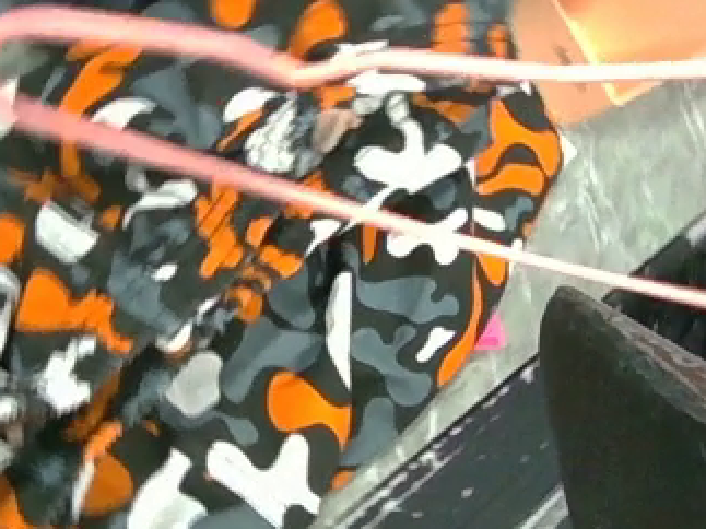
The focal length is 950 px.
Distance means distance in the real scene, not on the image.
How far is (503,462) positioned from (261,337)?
0.543 feet

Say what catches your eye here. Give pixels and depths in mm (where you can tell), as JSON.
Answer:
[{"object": "hanger", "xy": [429, 64]}, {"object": "shorts", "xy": [252, 285], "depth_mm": 335}]

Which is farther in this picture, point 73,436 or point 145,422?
point 145,422

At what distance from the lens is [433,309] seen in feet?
1.43

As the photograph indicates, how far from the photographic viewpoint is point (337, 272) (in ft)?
1.37

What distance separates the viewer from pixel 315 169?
376mm

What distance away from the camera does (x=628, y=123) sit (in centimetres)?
61.7

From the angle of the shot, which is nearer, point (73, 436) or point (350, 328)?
point (73, 436)

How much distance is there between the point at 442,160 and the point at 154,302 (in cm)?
15.5

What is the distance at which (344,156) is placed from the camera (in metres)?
0.38

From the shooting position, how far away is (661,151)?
62.9cm

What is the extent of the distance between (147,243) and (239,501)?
0.346 feet

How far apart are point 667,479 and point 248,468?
28.9cm

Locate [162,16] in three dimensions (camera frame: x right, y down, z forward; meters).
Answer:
(-0.079, -0.103, 0.380)

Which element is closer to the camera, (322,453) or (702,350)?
(322,453)

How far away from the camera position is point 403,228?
0.44 m

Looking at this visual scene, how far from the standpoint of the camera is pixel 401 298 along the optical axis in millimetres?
433

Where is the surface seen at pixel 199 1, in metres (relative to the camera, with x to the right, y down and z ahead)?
(-0.064, -0.110, 0.384)
